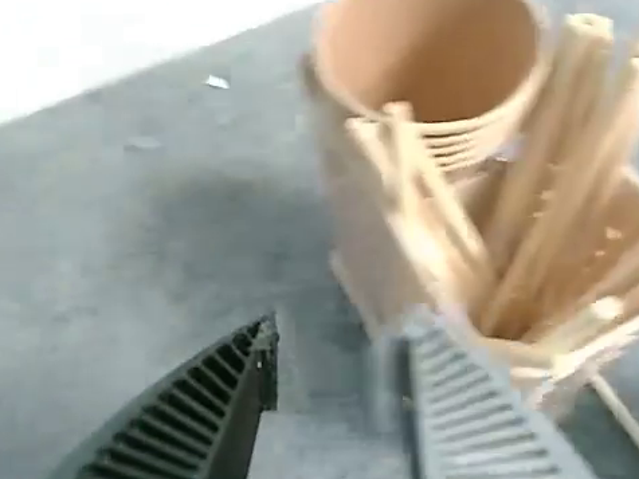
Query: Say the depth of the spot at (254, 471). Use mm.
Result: I'd say 302mm.
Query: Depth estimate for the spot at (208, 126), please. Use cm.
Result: Around 42.4cm.
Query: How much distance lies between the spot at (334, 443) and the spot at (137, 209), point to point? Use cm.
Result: Approximately 19.8cm.
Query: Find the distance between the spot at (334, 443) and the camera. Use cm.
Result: 30.6cm.
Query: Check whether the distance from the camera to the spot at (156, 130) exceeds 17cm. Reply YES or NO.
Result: YES.
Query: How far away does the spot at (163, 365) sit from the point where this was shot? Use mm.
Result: 335mm.
